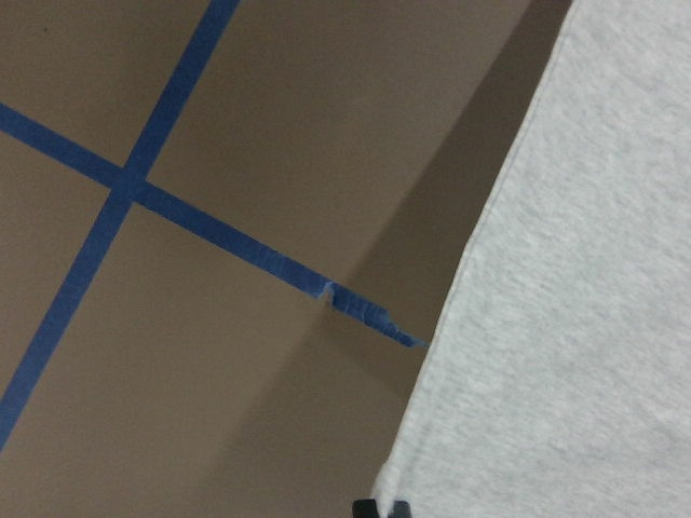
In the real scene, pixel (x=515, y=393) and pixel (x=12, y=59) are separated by 24.5 centimetres, point to point.
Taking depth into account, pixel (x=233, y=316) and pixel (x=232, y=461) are 6.4 centimetres apart.
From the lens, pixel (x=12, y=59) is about 20.0 centimetres away.
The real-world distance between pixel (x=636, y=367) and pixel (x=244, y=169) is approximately 18.4 centimetres.
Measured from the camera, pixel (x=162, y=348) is 21.4 centimetres away.
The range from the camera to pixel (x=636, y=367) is 21.0 centimetres.
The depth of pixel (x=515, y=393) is 20.7 centimetres.
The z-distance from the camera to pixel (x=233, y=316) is 21.5 centimetres.
